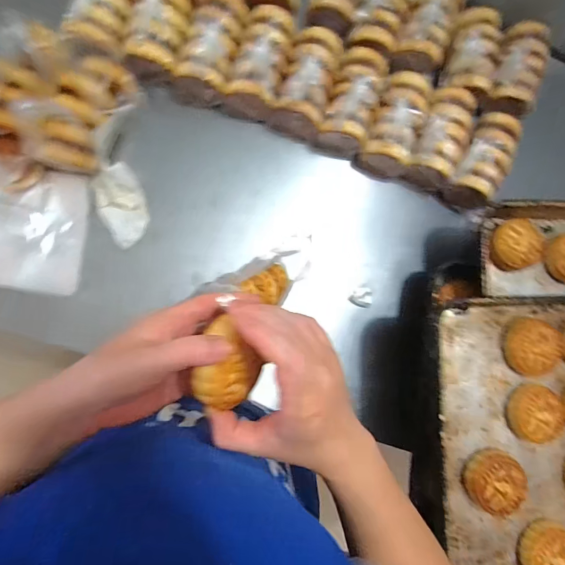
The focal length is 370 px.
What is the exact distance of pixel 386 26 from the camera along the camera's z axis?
1.989ft

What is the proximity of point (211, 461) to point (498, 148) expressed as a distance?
0.636 m

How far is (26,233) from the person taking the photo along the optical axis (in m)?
0.546

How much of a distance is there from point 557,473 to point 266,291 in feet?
1.579

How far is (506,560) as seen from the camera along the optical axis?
19.66 inches

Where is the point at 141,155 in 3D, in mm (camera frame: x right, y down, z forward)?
(-221, -199, 587)

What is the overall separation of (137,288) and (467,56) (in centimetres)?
65.1

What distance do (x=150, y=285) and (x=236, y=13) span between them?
435 millimetres

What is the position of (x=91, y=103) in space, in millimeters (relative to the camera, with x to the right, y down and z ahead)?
(-256, -241, 502)

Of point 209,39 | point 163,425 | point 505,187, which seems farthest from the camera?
point 505,187

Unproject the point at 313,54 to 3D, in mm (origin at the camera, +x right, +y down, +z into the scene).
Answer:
(48, -354, 583)

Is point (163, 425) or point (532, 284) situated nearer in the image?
point (163, 425)

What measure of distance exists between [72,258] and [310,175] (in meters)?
0.401

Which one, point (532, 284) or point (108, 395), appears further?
point (532, 284)

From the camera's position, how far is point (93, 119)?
51.4 cm

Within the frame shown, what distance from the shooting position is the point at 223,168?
0.594m

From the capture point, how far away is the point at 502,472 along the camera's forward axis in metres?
0.474

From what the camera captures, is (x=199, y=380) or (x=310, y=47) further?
(x=310, y=47)

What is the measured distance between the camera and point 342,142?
1.920 feet

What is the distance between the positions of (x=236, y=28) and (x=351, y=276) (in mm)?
428

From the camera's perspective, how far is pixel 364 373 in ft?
2.060

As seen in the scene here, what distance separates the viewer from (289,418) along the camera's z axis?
26.1cm

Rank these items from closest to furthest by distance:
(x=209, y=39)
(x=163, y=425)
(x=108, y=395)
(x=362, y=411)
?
(x=108, y=395) < (x=163, y=425) < (x=209, y=39) < (x=362, y=411)
